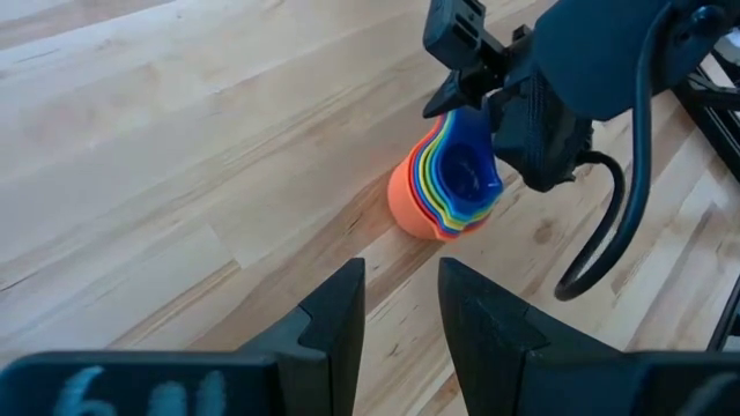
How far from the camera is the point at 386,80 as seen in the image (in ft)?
1.243

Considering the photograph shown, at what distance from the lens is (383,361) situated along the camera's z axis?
0.304 meters

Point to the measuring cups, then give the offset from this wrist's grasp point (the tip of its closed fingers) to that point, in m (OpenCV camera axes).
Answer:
(445, 190), offset (0.045, -0.035, 0.175)

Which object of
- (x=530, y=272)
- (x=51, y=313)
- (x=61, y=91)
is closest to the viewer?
(x=51, y=313)

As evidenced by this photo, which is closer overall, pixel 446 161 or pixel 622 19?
pixel 622 19

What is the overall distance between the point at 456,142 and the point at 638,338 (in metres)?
0.329

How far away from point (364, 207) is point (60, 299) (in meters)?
0.223

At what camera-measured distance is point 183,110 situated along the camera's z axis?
0.295 meters

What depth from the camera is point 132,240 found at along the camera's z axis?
25.9cm

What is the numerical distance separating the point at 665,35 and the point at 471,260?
24.5 cm

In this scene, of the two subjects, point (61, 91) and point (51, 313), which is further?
point (61, 91)

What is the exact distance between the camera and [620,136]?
504mm

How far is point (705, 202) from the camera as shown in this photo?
54.0cm

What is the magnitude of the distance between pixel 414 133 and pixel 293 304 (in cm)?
20.1

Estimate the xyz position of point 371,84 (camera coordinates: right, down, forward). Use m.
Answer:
(-0.001, -0.125, 0.371)

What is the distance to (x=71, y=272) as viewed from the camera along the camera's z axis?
24.1cm

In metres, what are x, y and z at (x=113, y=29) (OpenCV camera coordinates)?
(-0.203, -0.143, 0.291)

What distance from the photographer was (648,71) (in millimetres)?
154
